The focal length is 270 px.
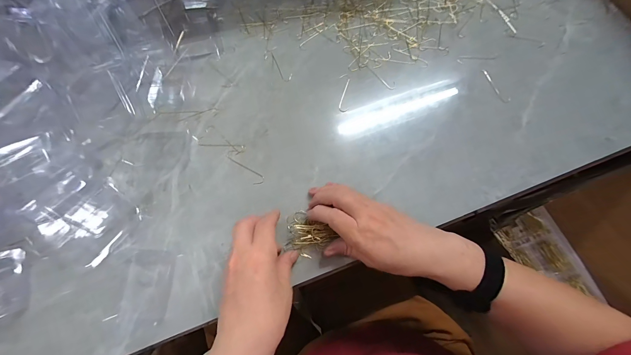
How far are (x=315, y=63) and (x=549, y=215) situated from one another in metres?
0.704

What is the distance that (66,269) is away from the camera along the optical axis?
315mm

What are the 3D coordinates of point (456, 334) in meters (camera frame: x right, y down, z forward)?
(0.229, 0.254, 0.443)

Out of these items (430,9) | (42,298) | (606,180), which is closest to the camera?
(42,298)

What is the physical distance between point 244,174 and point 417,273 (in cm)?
23.3

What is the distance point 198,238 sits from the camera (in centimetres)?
32.7

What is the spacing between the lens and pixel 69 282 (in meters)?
0.312

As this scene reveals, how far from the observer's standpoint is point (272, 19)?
0.443 metres

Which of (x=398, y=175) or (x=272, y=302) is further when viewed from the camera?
(x=398, y=175)

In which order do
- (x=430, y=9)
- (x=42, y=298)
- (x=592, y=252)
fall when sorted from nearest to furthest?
(x=42, y=298) < (x=430, y=9) < (x=592, y=252)

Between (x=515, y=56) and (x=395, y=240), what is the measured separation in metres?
0.372

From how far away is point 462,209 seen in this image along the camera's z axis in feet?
1.124

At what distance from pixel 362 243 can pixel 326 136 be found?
0.513ft

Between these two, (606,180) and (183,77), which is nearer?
(183,77)

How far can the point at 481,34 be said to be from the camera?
44.1 centimetres

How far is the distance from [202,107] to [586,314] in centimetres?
49.5

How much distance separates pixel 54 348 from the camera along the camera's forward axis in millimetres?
288

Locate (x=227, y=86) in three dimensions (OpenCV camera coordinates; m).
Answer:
(-0.128, -0.133, 0.397)

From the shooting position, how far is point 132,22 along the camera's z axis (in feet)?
1.234

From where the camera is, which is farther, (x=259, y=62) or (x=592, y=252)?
(x=592, y=252)

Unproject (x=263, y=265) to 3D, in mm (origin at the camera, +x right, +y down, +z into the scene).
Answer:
(-46, 76, 238)

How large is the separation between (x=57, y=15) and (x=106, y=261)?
1.038 feet

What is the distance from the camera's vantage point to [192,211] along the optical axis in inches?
13.31
